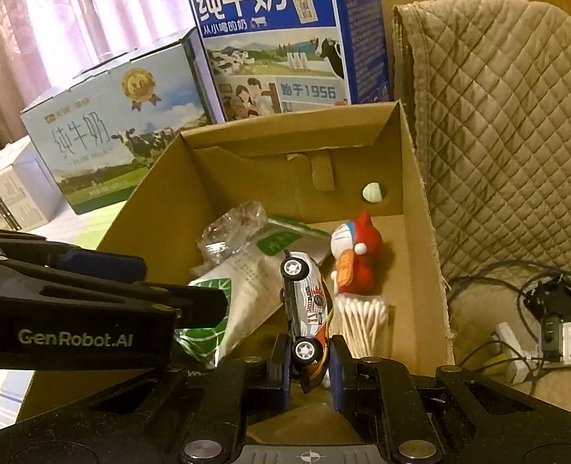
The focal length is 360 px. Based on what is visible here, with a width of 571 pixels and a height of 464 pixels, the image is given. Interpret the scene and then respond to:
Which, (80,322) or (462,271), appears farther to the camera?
(462,271)

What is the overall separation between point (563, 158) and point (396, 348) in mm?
476

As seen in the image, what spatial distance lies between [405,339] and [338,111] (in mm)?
200

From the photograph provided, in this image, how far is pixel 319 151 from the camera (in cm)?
33.5

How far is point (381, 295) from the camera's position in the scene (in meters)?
0.308

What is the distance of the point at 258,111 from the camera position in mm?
477

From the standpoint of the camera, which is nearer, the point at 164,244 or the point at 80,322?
the point at 80,322

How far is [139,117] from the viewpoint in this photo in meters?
0.451

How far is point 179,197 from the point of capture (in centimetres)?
34.4

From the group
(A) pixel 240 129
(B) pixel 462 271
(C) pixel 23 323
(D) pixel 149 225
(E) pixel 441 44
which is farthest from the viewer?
(B) pixel 462 271

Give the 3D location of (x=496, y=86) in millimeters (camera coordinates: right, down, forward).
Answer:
(290, -211, 423)

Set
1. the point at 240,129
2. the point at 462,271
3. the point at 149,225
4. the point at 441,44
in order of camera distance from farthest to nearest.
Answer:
1. the point at 462,271
2. the point at 441,44
3. the point at 240,129
4. the point at 149,225

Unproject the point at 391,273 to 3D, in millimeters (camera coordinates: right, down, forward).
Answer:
(97, 38, 324)

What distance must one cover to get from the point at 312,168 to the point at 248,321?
0.526ft

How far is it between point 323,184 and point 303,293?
22.8 centimetres

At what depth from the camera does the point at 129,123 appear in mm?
455

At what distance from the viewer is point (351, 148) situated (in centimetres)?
32.9

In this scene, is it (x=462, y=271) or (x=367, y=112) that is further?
(x=462, y=271)

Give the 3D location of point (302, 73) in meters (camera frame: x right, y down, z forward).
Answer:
(0.017, -0.182, 0.391)

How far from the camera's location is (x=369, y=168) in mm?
342

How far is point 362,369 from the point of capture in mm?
96

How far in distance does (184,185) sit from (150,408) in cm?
30.6

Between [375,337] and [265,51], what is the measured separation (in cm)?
33.8
